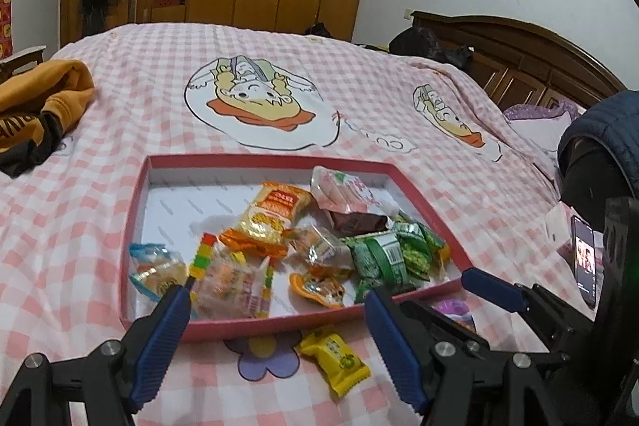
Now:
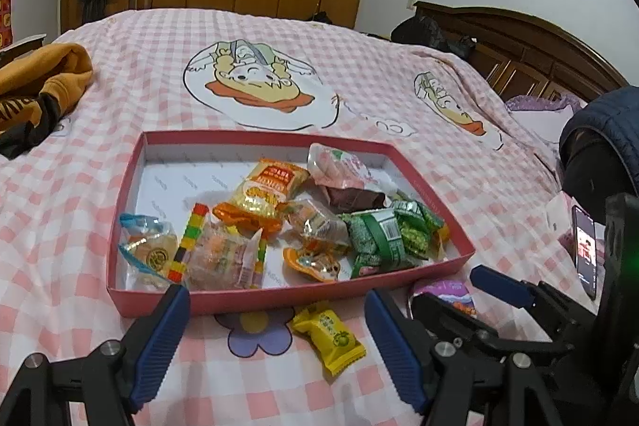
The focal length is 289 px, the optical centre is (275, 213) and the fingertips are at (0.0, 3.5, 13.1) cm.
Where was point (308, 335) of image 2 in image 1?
[315, 358]
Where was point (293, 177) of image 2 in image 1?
[297, 201]
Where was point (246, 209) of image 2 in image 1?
[253, 236]
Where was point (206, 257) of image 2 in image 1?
[216, 287]
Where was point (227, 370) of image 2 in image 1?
[238, 393]
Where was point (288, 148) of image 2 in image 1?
[291, 170]
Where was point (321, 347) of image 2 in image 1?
[327, 369]
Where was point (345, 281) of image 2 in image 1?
[350, 306]
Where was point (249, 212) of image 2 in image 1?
[255, 239]
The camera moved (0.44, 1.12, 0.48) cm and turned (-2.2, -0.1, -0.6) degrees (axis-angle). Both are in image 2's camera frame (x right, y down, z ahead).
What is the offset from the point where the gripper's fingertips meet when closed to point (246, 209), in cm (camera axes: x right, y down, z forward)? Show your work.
In image 1: (253, 236)
Lens distortion: small
Corrected for the turn = (253, 236) rotated by (2.2, 0.1, 0.6) degrees = (253, 225)
Disparity in y = 225 - 209 = 16 px
Pixels from centre = 225 - 213 = 12 px
Depth = (focal length * move down - pixels from centre * move ahead) / disparity = (289 * 1.12 - 12 * 0.48) / 16 = (323.68 - 5.76) / 16 = 317.92 / 16 = 19.9 cm
Right of the camera = (x - centre x) * depth / focal length = (246 - 275) * 19.9 / 289 = -2.0 cm
Down from the camera = (y - centre y) * depth / focal length = (209 - 213) * 19.9 / 289 = -0.3 cm
From the fingertips = (right, down, depth) - fingertips = (-2.0, -0.3, 19.9) - (0.0, 3.5, 13.1) = (-2.0, -3.8, 6.8) cm
Between the fingers? no
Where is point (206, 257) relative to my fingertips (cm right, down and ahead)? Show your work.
In image 1: (216, 287)
Lens distortion: too large to triangulate
Depth by eye: about 15.8 cm
Right of the camera = (x - centre x) * depth / focal length = (206 - 275) * 15.8 / 289 = -3.8 cm
Down from the camera = (y - centre y) * depth / focal length = (257 - 213) * 15.8 / 289 = 2.4 cm
From the fingertips = (right, down, depth) - fingertips = (-3.8, 2.4, 15.8) - (0.0, 3.5, 13.1) = (-3.8, -1.1, 2.7) cm
Between the fingers? no
